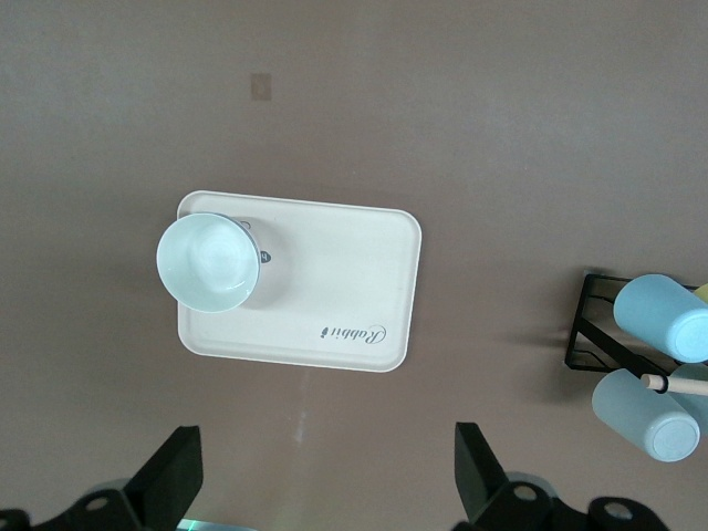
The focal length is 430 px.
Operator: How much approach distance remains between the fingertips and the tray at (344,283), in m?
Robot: Something like 0.396 meters.
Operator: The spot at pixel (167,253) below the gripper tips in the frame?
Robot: No.
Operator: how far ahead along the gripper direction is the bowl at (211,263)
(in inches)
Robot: About 14.8 inches.
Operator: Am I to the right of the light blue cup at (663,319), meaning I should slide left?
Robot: no
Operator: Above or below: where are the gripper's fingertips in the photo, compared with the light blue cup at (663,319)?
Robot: In the photo, the gripper's fingertips are below the light blue cup at (663,319).
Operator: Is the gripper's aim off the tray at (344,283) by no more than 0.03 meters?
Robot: yes
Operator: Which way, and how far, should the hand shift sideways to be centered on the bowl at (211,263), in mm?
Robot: Looks like 173 millimeters left.
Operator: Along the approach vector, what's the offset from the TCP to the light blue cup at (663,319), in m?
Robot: 0.254 meters ahead.
